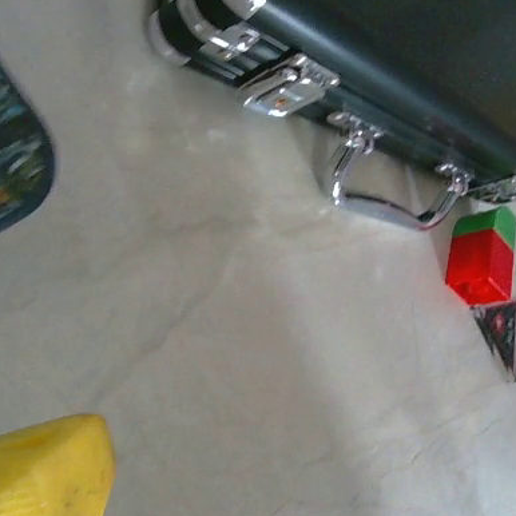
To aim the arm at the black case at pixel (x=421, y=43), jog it 41 millimetres right and 50 millimetres up.
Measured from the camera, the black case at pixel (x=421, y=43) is 245 millimetres away.
